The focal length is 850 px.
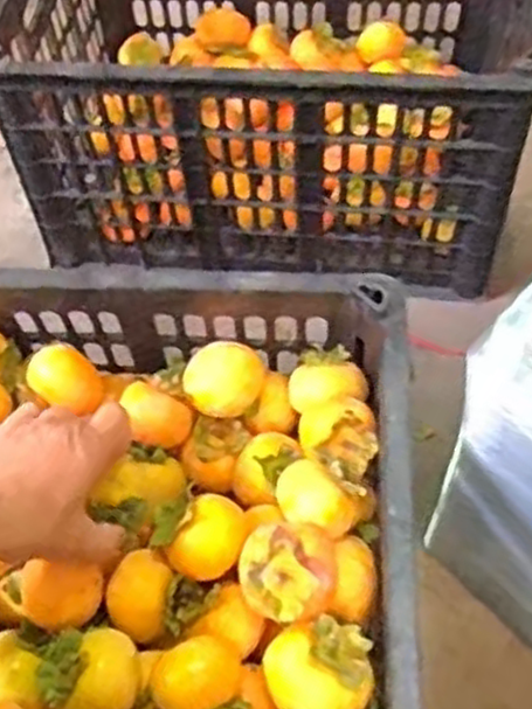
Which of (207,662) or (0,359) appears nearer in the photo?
(207,662)

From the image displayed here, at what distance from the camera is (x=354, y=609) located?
533mm

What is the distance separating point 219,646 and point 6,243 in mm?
627

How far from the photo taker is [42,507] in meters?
0.468

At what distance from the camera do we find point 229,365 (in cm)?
61.1

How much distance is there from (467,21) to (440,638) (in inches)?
26.27

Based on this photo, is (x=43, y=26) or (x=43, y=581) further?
(x=43, y=26)

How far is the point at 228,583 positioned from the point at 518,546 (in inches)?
8.55

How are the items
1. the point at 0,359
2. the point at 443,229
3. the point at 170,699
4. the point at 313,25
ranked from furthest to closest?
the point at 313,25 > the point at 443,229 > the point at 0,359 > the point at 170,699

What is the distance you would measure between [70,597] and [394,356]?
0.251 m

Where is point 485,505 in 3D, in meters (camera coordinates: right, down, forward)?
(0.155, 0.107, 0.619)

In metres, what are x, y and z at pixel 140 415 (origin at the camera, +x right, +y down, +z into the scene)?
(-0.089, 0.043, 0.600)

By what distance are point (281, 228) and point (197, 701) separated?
54.2 cm

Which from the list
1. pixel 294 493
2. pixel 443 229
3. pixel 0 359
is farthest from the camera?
pixel 443 229

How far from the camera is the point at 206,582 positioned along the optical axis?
53.6cm

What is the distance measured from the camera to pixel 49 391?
0.591 metres

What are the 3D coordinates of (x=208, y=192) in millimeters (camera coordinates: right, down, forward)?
(-56, -158, 827)

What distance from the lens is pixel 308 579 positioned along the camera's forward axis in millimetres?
498

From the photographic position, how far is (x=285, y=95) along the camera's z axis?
71.0cm

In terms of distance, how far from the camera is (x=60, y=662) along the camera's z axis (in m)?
0.490

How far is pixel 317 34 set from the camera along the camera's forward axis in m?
0.971

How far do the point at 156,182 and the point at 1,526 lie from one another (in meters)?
0.471

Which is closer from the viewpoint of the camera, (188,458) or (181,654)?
(181,654)
